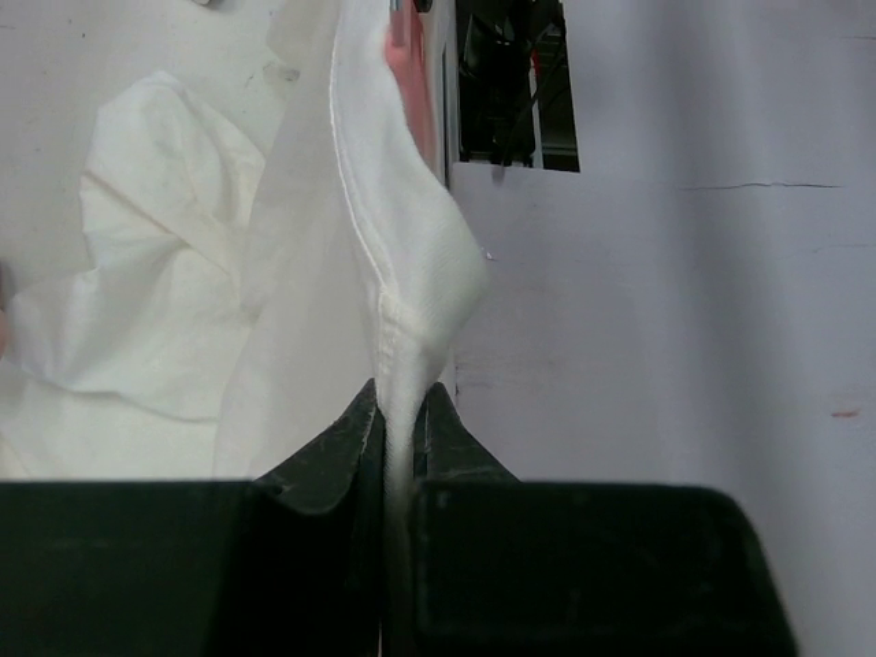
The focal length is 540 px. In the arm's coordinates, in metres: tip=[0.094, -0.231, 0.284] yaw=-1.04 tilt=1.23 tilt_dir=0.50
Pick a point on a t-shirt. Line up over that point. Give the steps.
T-shirt: pixel (392, 247)
Spot straight below the gripper: (408, 394)
Error right in the image ≈ -0.006 m
Error up in the image ≈ 0.025 m
Image right, in the arm's axes = (cos(yaw), sin(yaw)) = (cos(-1.04), sin(-1.04)) = (0.506, -0.862)
Image up, in the arm's axes = (-sin(yaw), cos(yaw)) = (0.862, 0.506)
Move = error right × image right + error up × image up = -0.006 × (0.506, -0.862) + 0.025 × (0.862, 0.506) = (0.019, 0.018) m
New position = tip + move = (0.094, -0.231) + (0.019, 0.018) = (0.113, -0.213) m
Distance to move = √(0.019² + 0.018²) = 0.026 m
Lined up to begin with (within 0.02 m)? 0.026 ≥ 0.02, so no
